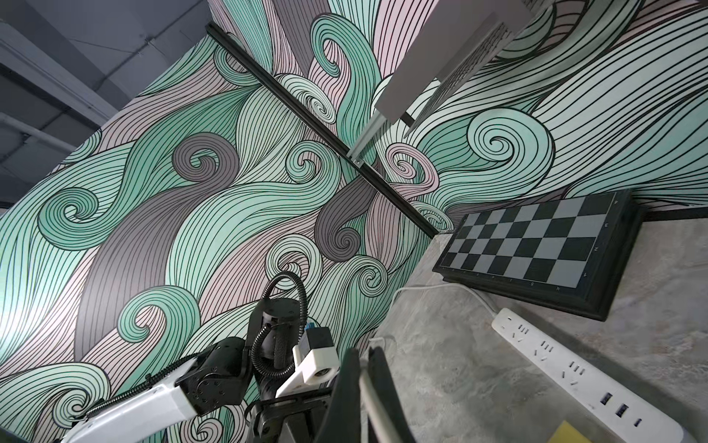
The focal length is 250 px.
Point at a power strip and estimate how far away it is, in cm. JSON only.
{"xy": [632, 419], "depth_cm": 23.3}
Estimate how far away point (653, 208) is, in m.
0.354
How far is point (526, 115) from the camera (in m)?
0.388
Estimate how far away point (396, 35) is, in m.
0.433
